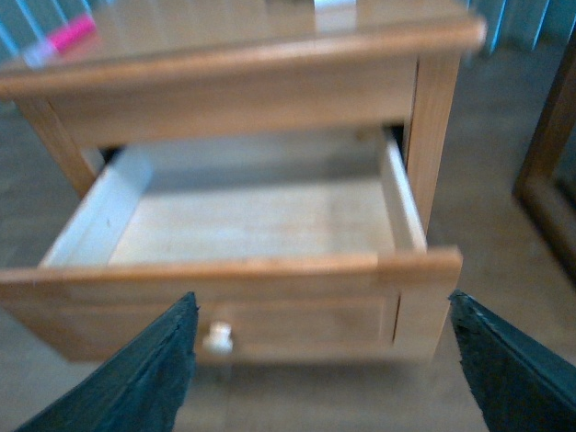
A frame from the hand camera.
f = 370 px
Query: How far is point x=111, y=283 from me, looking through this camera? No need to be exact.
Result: ~27cm
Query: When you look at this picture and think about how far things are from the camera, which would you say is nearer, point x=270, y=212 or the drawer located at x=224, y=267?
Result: the drawer located at x=224, y=267
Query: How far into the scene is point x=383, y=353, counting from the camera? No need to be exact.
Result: ~32cm
